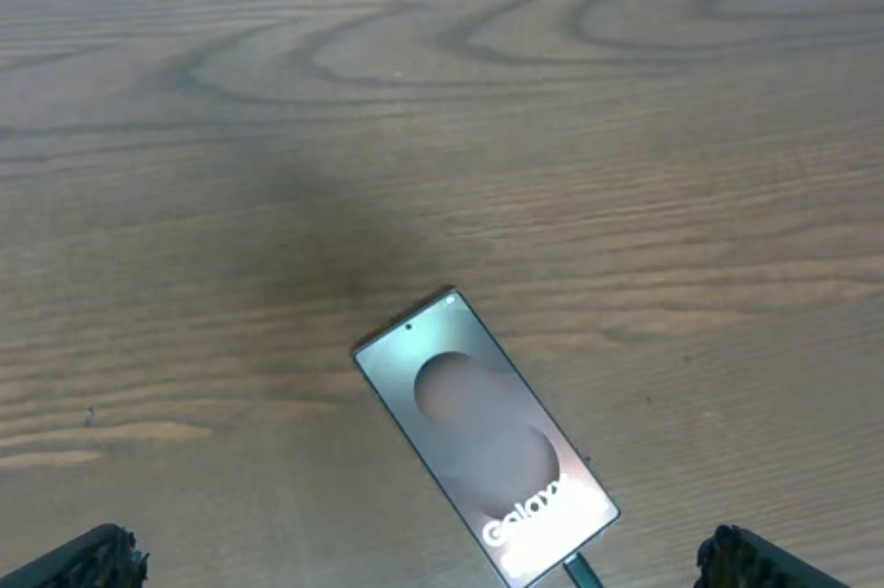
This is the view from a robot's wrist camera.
[INFO] the phone overall length: 0.163m
[INFO] the phone est. width: 0.074m
[INFO] camera-to-phone distance: 0.344m
